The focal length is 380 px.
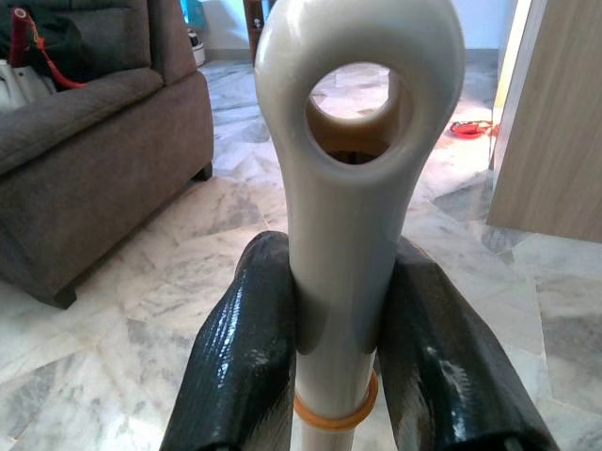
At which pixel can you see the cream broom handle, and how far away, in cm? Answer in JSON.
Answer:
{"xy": [348, 236], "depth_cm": 6.5}

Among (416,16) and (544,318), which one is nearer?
(416,16)

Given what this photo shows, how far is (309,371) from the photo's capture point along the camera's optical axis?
0.088 metres

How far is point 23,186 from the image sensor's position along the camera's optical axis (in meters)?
0.906

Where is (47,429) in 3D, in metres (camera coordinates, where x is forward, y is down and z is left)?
(0.876, 0.496, 0.599)

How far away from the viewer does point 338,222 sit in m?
0.064

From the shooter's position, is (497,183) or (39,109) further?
(497,183)

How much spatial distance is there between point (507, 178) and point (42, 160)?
1330 millimetres

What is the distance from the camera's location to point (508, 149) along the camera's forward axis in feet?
3.765

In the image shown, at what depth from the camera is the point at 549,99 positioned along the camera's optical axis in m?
1.030

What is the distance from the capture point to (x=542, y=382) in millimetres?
869

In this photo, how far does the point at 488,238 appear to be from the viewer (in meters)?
1.259

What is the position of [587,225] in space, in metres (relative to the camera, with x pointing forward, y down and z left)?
(1.183, 0.019, -0.900)

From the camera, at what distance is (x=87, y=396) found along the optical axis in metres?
0.930

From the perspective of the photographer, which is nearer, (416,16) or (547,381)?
(416,16)

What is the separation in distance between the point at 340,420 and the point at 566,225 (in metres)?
1.388

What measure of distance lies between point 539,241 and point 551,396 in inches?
21.35

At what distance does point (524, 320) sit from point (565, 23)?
0.758m
